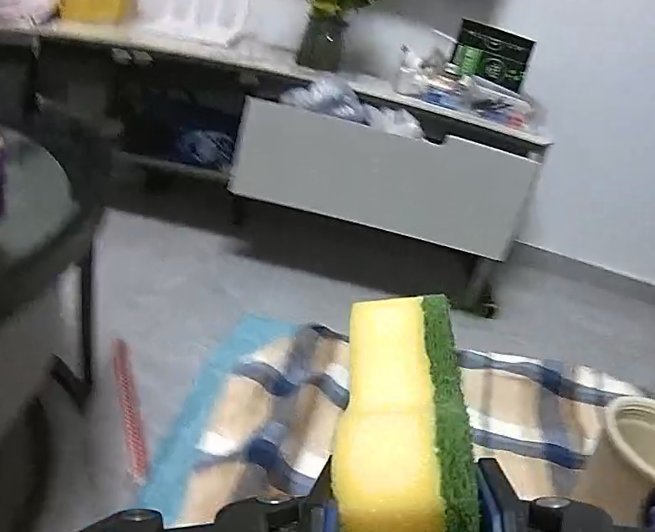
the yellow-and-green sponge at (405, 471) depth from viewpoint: 0.12 m
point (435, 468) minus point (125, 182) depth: -1.53 m
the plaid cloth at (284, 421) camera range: 0.40 m
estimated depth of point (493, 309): 1.50 m
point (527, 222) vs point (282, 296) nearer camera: Point (282, 296)
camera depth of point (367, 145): 1.25 m
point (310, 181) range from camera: 1.30 m
